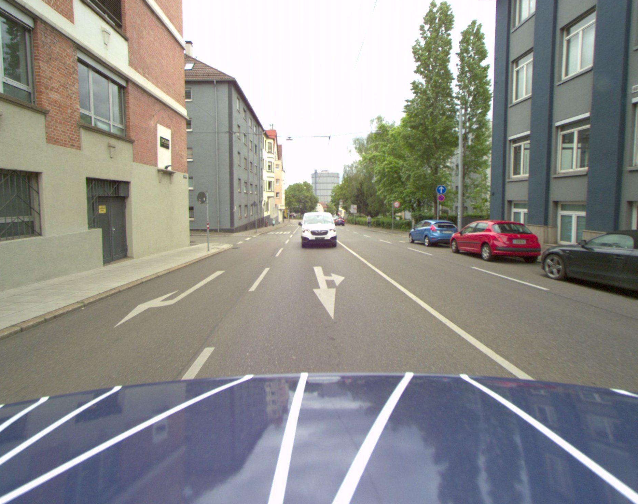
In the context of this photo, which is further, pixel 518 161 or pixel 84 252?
pixel 518 161

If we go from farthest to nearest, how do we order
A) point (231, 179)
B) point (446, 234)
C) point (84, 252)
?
point (231, 179) > point (446, 234) > point (84, 252)

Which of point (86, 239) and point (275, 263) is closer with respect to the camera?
point (86, 239)

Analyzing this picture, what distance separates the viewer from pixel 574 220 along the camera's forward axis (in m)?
12.8

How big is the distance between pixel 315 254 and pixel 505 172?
36.1 ft

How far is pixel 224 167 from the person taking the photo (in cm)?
2693

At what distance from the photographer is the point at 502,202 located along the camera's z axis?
1662 centimetres

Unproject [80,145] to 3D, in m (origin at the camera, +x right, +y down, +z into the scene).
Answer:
(-6.91, -3.05, 8.37)

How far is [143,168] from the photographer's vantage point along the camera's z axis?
38.9ft

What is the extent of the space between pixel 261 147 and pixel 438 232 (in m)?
32.6

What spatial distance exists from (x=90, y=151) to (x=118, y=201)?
2.27 m

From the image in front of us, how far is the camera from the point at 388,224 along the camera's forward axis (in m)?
39.4

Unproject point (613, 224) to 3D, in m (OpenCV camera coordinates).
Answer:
(9.86, -0.98, 10.87)

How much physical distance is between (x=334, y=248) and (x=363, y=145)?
119 feet

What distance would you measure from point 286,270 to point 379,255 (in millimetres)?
4863

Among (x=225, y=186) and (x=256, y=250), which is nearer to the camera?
(x=256, y=250)

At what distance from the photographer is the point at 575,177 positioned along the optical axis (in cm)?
1226

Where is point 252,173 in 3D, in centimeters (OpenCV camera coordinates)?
(-816, -959, 3686)

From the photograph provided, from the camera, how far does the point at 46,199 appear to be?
24.4 ft

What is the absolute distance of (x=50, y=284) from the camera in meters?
7.71

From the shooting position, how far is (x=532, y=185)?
1428cm

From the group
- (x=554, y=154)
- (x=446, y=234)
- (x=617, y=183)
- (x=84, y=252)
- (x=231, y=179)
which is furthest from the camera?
(x=231, y=179)

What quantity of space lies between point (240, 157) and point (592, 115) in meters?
26.4
